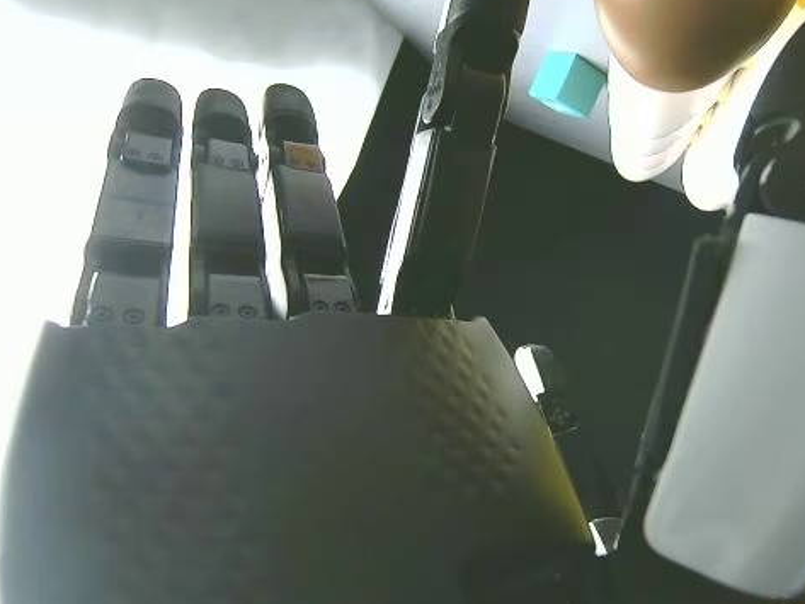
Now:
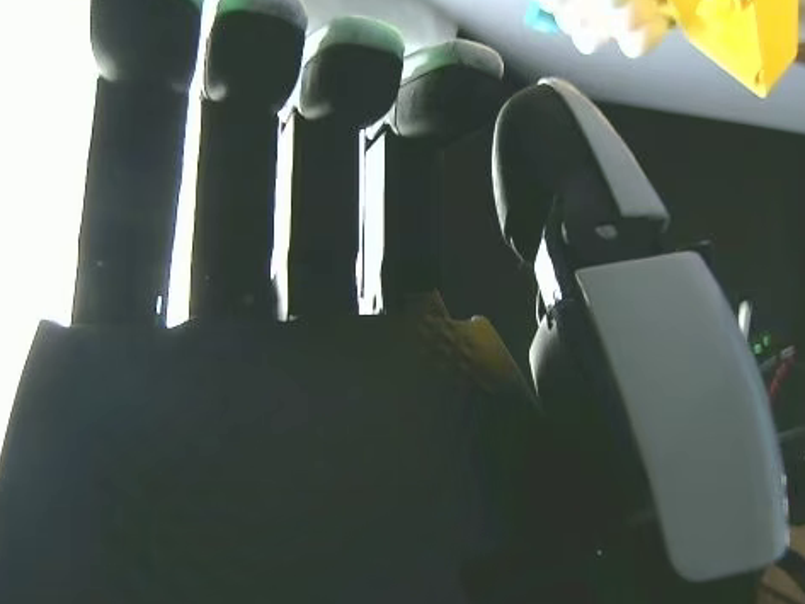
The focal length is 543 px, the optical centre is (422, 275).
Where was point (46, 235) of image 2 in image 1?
out of view
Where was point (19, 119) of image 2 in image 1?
out of view
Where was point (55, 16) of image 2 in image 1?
out of view
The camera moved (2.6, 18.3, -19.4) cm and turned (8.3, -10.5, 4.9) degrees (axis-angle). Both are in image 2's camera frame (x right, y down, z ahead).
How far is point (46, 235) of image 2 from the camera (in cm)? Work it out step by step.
Same point in image 1: out of view, so can't triangulate
Estimated depth: about 41.1 cm
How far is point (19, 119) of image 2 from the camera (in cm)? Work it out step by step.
Same point in image 1: out of view, so can't triangulate
Estimated depth: about 38.4 cm
